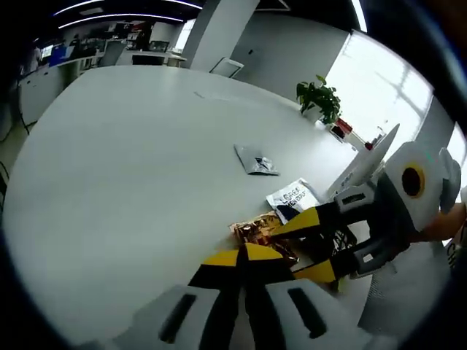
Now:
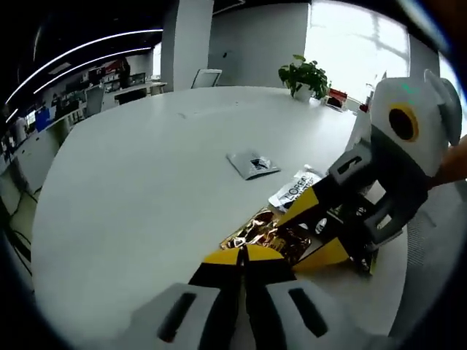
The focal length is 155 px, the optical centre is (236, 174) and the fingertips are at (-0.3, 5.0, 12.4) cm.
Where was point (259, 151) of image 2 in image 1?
[264, 152]
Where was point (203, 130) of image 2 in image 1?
[215, 116]
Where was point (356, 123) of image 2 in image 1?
[355, 158]
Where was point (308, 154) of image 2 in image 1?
[304, 170]
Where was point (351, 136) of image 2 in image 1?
[347, 168]
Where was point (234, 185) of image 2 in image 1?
[237, 175]
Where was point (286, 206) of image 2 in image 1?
[279, 208]
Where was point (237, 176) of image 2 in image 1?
[240, 168]
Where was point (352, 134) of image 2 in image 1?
[350, 166]
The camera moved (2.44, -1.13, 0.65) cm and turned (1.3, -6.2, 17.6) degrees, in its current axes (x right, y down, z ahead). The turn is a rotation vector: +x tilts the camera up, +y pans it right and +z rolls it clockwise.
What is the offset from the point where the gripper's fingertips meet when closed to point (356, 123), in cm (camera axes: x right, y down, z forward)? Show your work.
Match in image 1: (355, 158)
Lens distortion: too large to triangulate
Estimated depth ≈ 17.6 cm
Right of the camera ≈ 18.5 cm
Down from the camera ≈ -7.9 cm
Offset = (right, down, depth) - fingertips = (18.5, -7.9, 17.6) - (-0.3, 5.0, 12.4) = (18.8, -12.9, 5.2) cm
Between the fingers? no
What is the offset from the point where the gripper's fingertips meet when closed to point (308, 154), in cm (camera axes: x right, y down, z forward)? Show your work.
Match in image 1: (304, 170)
Lens distortion: small
With the camera's turn undone = (304, 170) rotated by (-1.3, 6.2, -17.6) degrees = (320, 149)
Parallax in x = 320 - 308 = 12 px
Pixels from centre = 320 - 236 = 84 px
Depth = (focal length * move right - pixels from centre * move ahead) / parallax = (155 * 2.44 - 84 * 0.65) / 12 = (378.2 - 54.6) / 12 = 323.6 / 12 = 27.0 cm
Right of the camera ≈ 13.6 cm
Down from the camera ≈ -3.7 cm
Offset = (right, down, depth) - fingertips = (13.6, -3.7, 27.0) - (-0.3, 5.0, 12.4) = (13.9, -8.7, 14.6) cm
Between the fingers? no
